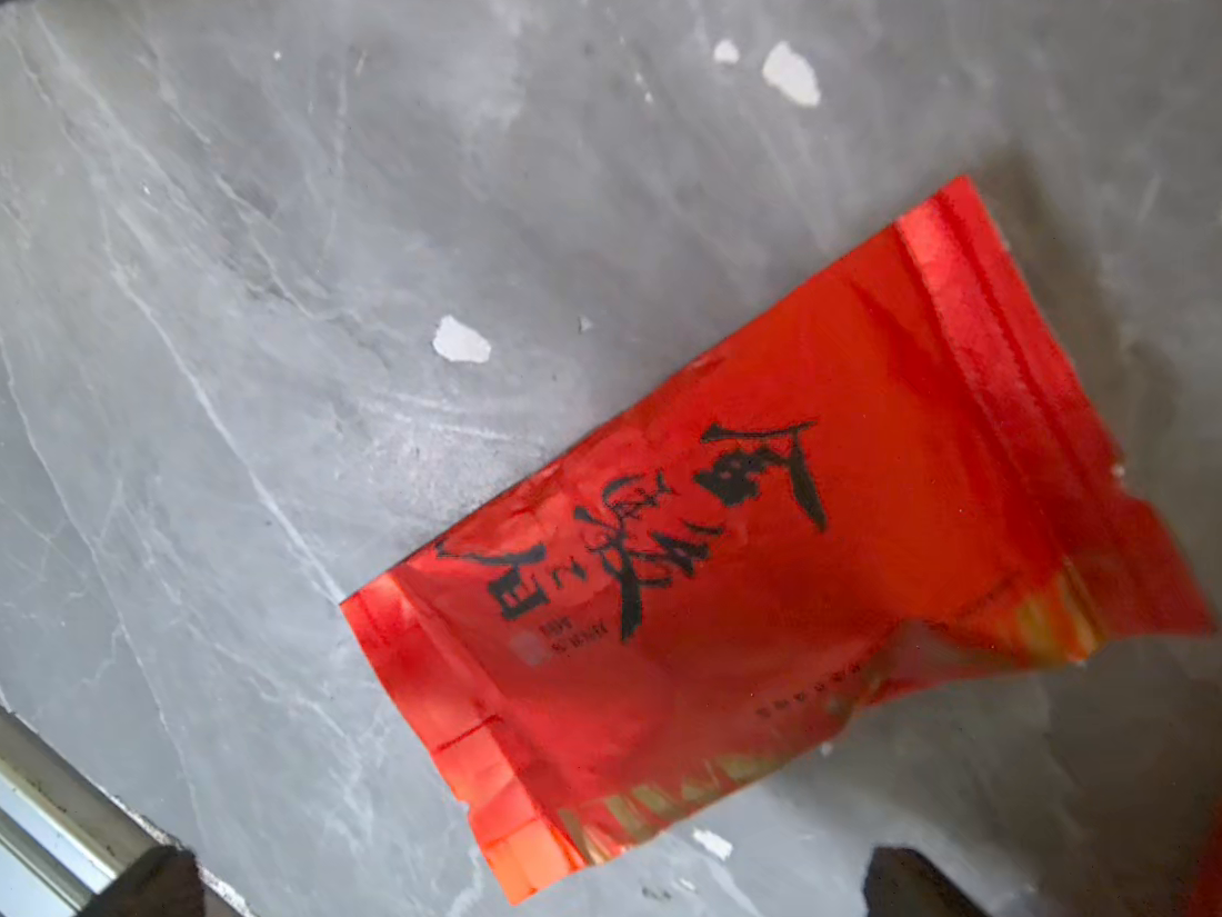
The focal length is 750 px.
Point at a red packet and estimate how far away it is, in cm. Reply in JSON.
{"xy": [847, 524], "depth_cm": 10.4}
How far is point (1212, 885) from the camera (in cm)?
9.1
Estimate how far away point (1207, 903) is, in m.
0.091
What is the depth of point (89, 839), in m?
0.179
